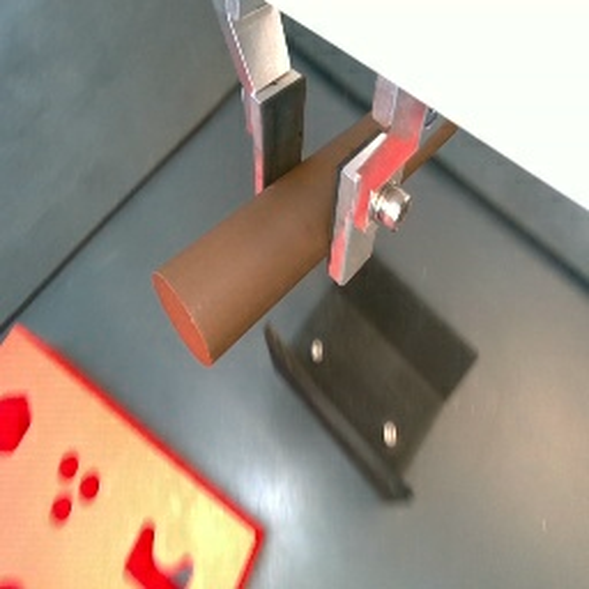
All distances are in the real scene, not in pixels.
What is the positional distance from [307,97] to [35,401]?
33.9cm

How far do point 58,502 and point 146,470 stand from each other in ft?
0.208

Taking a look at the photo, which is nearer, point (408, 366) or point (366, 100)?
point (408, 366)

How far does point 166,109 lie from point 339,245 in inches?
12.41

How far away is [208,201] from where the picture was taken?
0.371 meters

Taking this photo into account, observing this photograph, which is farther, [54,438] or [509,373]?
[509,373]

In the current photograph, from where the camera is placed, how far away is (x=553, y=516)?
26.3cm

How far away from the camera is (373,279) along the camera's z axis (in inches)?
11.84

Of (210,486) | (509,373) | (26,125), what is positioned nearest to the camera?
(210,486)

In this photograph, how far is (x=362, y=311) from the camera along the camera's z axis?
1.028 feet

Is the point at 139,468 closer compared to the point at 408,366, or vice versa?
the point at 139,468

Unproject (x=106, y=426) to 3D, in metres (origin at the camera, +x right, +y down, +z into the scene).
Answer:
(-0.129, 0.070, 0.256)

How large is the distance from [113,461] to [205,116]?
0.283 m

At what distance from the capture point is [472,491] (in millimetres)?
272

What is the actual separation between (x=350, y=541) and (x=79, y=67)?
1.277 ft

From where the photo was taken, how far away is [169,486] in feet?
0.790

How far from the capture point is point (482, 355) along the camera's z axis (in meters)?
0.303

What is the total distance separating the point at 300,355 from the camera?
307 millimetres

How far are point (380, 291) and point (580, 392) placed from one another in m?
0.171

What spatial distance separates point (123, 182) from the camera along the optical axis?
0.367 metres

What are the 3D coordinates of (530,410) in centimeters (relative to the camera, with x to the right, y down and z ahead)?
(19.5, 6.9, 28.6)

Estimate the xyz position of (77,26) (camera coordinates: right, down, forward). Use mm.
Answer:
(-193, -186, 327)

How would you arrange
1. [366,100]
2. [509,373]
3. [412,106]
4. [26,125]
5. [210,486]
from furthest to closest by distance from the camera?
[366,100], [26,125], [509,373], [210,486], [412,106]
